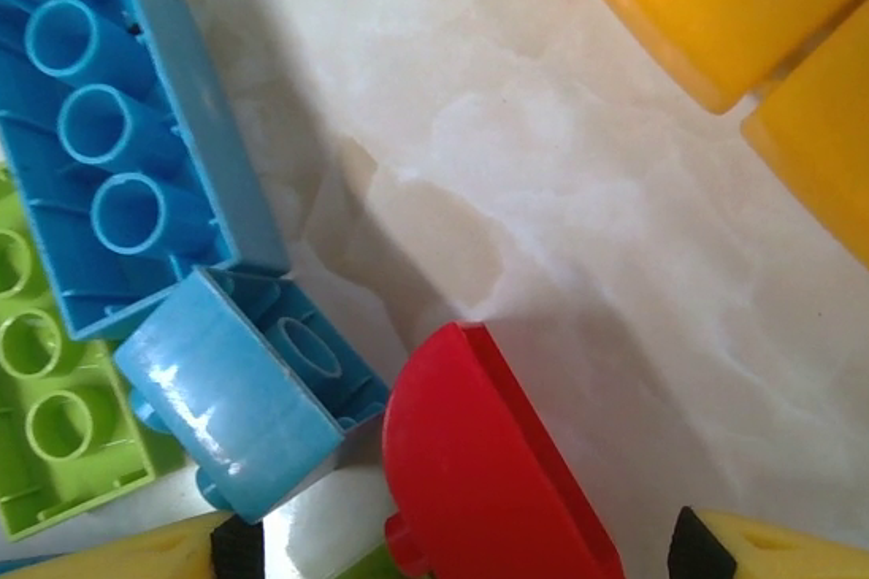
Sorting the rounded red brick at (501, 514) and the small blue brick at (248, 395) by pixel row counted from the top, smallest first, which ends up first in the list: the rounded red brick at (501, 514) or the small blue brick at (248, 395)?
The small blue brick
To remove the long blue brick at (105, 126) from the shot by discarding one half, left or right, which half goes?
Left
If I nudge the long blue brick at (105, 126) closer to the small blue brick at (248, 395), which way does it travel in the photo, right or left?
Right
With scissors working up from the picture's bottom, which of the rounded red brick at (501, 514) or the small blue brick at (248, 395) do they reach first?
The rounded red brick
